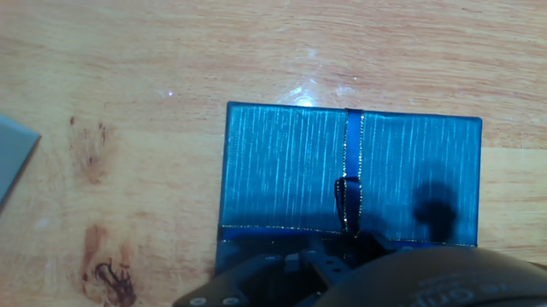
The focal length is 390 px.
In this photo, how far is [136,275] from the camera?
0.254 meters

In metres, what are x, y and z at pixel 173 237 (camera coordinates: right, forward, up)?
(-0.069, 0.255, -0.054)

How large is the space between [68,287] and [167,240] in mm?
70

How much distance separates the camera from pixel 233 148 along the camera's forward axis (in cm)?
22.5

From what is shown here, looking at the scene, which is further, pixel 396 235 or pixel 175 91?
pixel 175 91

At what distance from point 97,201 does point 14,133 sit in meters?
0.063

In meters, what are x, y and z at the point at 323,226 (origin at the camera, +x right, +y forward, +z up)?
(0.026, 0.223, -0.041)

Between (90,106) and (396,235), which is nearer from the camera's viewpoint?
(396,235)

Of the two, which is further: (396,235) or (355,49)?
(355,49)

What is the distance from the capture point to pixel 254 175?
22.4 cm

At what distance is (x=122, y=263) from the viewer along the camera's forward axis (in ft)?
0.833

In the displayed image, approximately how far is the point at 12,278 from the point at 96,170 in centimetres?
8.9

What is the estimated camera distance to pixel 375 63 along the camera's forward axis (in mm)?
262

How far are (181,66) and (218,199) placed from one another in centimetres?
9.2

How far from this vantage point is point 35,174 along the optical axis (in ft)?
0.840

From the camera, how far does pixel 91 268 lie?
0.832 ft

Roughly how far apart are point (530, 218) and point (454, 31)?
13.5 centimetres

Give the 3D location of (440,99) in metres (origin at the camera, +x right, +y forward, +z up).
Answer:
(0.109, 0.262, 0.038)

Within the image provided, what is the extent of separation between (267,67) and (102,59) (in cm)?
11.1

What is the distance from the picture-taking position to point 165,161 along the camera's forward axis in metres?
0.258

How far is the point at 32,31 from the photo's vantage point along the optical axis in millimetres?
260
